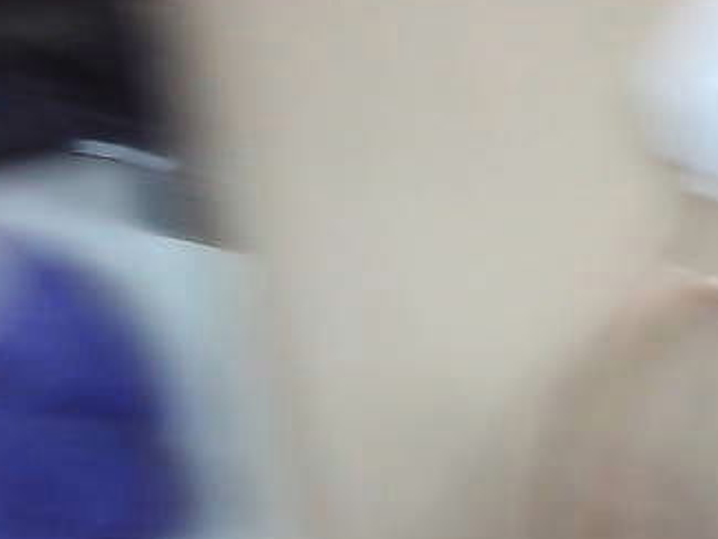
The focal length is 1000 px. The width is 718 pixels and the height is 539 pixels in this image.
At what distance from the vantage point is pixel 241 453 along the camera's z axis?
1.440 ft

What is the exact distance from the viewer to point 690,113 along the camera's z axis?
17.1 centimetres

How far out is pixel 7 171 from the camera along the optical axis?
588 mm

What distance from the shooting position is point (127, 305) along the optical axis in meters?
0.49

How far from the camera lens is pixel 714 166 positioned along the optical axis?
177 mm

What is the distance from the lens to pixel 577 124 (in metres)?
0.17

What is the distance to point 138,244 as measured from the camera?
20.72 inches

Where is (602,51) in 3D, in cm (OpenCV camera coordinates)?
(3.9, -3.5, 16.1)

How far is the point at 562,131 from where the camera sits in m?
0.17

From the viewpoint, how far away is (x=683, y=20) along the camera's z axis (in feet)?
0.53
